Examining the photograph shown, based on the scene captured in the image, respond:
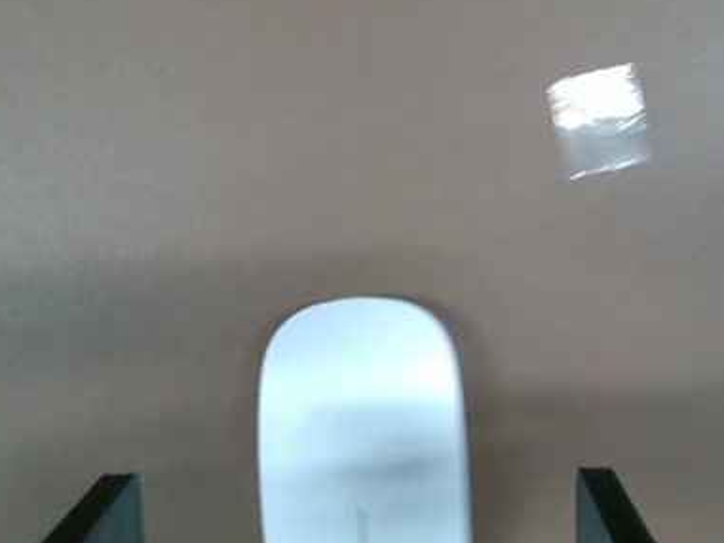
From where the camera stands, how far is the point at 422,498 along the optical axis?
223 mm

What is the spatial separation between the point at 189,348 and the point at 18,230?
6.6cm

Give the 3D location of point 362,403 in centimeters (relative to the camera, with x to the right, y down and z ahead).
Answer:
(0.0, 3.9, 22.2)

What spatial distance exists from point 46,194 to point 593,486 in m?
0.184

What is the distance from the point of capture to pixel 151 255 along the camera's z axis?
0.235 m

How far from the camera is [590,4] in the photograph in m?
0.212

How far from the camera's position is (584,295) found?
0.223m

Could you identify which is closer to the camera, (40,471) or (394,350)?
(394,350)

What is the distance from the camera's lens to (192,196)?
9.11 inches

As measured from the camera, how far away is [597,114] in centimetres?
21.6

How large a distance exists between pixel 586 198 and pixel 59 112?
0.165m

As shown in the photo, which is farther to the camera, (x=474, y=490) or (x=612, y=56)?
(x=474, y=490)

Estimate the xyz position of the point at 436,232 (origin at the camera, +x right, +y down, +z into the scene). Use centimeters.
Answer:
(2.3, -1.2, 22.5)

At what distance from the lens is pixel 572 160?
8.62 inches

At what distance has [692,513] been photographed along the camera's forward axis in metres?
0.228

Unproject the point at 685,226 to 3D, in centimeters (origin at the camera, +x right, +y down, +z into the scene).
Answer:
(9.9, -1.3, 21.8)

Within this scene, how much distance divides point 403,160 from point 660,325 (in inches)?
3.69

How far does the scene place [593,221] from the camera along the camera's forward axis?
220mm

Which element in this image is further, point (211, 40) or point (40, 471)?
point (40, 471)

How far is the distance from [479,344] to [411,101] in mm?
78

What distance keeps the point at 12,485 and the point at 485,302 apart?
0.161 metres
